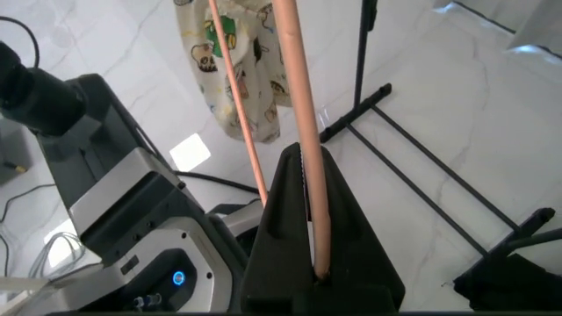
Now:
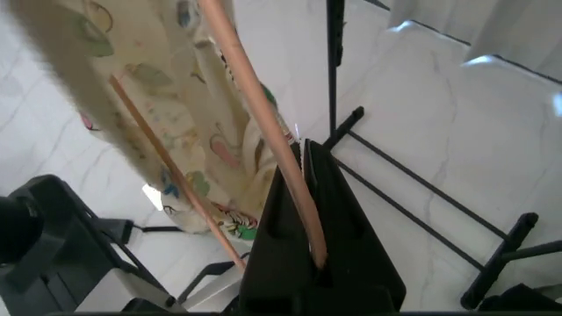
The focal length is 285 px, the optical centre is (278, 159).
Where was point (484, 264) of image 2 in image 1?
[488, 250]
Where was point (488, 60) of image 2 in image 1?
[532, 50]
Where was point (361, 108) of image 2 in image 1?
[389, 85]
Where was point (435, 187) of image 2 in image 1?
[451, 170]
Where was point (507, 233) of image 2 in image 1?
[518, 224]
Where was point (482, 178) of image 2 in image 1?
[503, 168]
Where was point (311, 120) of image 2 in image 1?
[337, 90]
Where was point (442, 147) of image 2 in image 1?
[466, 133]
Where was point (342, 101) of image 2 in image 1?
[372, 75]
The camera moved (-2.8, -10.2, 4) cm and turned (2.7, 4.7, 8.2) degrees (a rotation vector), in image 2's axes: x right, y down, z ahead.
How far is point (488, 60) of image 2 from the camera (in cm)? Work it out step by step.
Same point in image 1: (532, 50)
Lens distortion: too large to triangulate
Depth ≈ 126.9 cm
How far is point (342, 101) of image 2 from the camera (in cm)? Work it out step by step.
Same point in image 1: (372, 75)
Lens distortion: small
Corrected for the turn = (372, 75) rotated by (-2.7, -4.7, -8.2) degrees = (334, 81)
Parallax in y = 81 − 101 = -20 px
Pixels from centre = 81 − 159 = -78 px
Depth = (focal length × move down − pixels from centre × move ahead) ÷ parallax = (285 × (-10.2) − (-78) × 4) ÷ (-20) = (-2907 − (-312)) ÷ (-20) = -2595 ÷ (-20) = 129.8 cm
